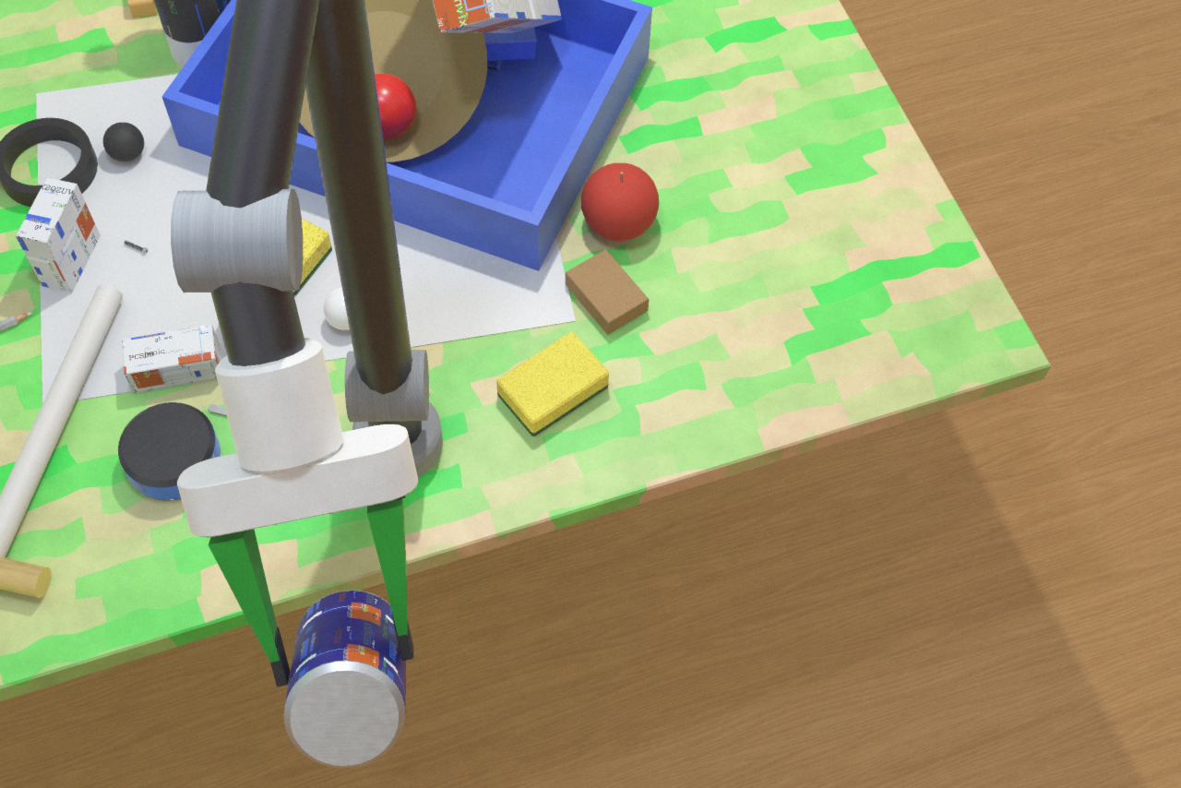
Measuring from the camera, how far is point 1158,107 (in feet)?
8.05

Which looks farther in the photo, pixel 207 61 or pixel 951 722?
pixel 951 722

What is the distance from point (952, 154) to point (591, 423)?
125.6cm

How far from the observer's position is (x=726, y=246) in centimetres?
146.7

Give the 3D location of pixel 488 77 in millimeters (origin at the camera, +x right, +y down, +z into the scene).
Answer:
(-108, -335, 1565)

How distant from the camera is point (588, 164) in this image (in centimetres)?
149.1

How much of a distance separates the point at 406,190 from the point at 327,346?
0.550ft

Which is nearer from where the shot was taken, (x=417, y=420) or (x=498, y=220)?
(x=417, y=420)

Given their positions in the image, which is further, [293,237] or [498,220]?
[498,220]

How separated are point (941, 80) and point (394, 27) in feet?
4.09

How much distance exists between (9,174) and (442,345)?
0.48m

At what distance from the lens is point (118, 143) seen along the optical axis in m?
1.47

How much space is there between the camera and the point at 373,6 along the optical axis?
4.984 ft

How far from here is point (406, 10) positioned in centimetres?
152.1

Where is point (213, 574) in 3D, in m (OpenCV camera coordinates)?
(-0.327, 0.156, 1.285)

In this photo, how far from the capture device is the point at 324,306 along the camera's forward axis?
54.65 inches

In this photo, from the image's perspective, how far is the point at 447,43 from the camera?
1.52 m
